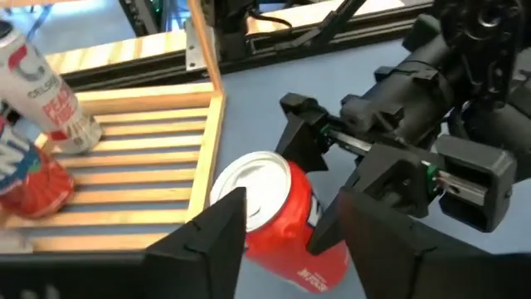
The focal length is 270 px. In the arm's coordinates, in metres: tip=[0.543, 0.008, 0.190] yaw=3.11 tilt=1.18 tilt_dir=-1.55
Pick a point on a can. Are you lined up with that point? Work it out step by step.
Can: pixel (274, 217)
Going straight down, the gripper lands at: (299, 263)
Gap right in the image: about -0.011 m
Gap up in the image: about 0.013 m
Image right, in the arm's axes = (cos(yaw), sin(yaw)) = (cos(3.11), sin(3.11)) = (-1.000, 0.032)
Image up, in the arm's axes = (-sin(yaw), cos(yaw)) = (-0.032, -1.000)
Move = gap right * image right + gap up * image up = -0.011 * (-1.000, 0.032) + 0.013 * (-0.032, -1.000) = (0.011, -0.013) m
Goal = tip + move = (0.543, 0.008) + (0.011, -0.013) = (0.554, -0.005) m
Distance to move = sqrt(0.011^2 + (-0.013)^2) = 0.017 m
Lined up (within 0.02 m)? 0.017 < 0.02, so yes
